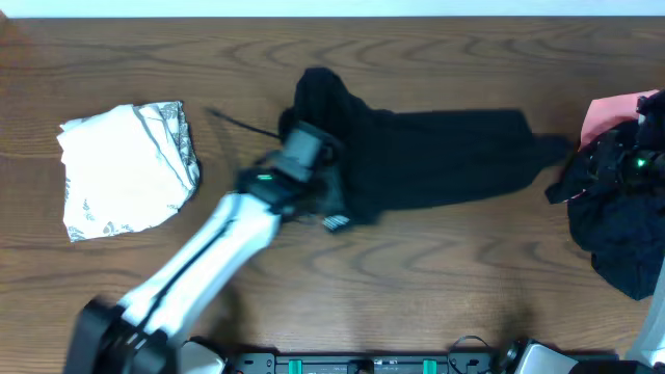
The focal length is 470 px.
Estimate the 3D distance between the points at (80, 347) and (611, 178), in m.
0.64
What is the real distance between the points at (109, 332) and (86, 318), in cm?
5.1
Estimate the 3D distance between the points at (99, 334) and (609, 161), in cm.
62.1
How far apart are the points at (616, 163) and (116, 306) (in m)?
0.61
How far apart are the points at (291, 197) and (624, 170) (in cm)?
42.8
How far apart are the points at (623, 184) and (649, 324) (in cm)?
24.9
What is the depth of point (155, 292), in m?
0.44
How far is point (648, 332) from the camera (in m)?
0.42
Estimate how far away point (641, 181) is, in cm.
58.2
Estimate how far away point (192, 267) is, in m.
0.47
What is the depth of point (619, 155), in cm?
61.6
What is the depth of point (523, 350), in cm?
69.9
